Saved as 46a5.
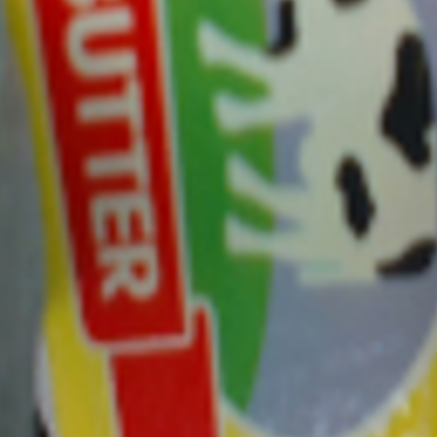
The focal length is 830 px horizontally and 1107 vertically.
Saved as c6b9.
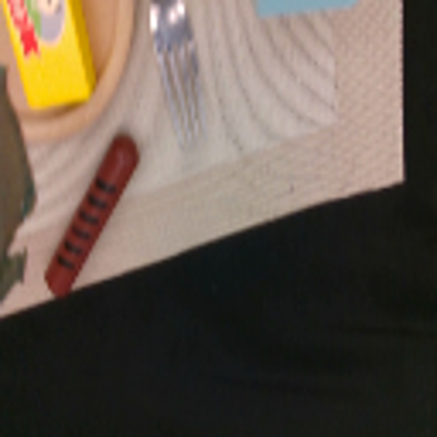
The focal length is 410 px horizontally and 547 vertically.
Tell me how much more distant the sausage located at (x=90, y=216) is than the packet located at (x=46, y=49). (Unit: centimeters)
From the viewpoint, the sausage located at (x=90, y=216) is farther than the packet located at (x=46, y=49) by approximately 3.7 cm.
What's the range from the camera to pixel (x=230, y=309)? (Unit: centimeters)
The picture puts pixel (x=230, y=309) at a depth of 31.6 cm.
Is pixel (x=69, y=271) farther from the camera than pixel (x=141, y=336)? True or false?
False.
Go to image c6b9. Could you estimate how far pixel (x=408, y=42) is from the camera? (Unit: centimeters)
The distance from the camera to pixel (x=408, y=42) is 23.4 cm.
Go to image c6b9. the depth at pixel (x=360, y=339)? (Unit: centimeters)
Pixel (x=360, y=339) sits 32.0 cm from the camera.
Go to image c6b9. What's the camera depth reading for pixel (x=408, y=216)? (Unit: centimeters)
In camera coordinates, pixel (x=408, y=216) has a depth of 27.9 cm.
